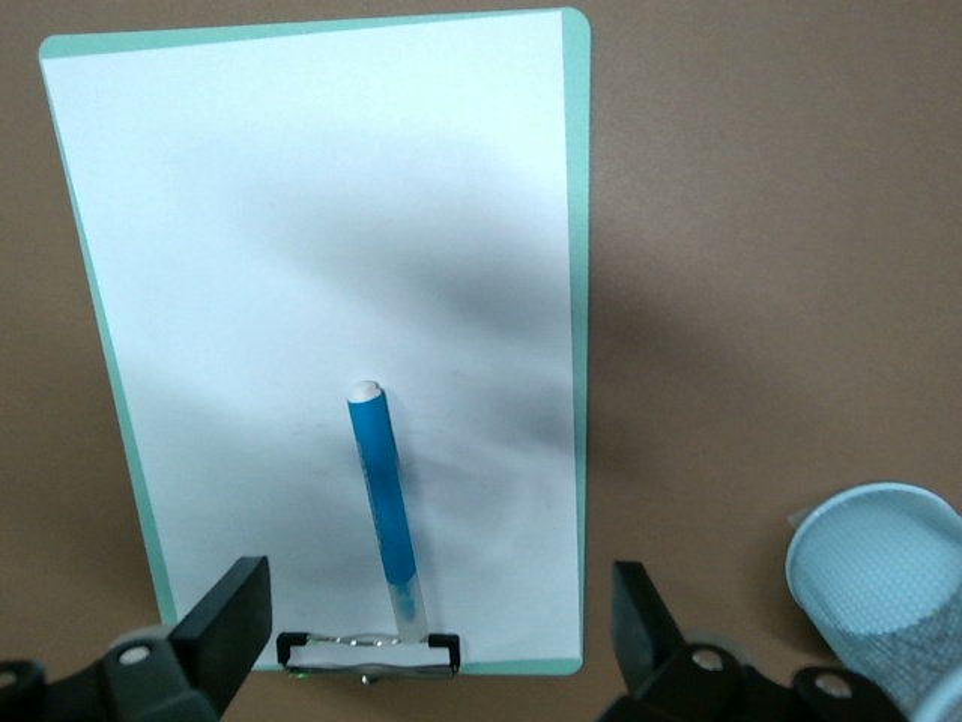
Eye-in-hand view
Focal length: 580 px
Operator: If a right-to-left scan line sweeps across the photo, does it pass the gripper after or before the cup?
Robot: After
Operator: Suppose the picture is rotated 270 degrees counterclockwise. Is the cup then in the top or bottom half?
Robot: Bottom
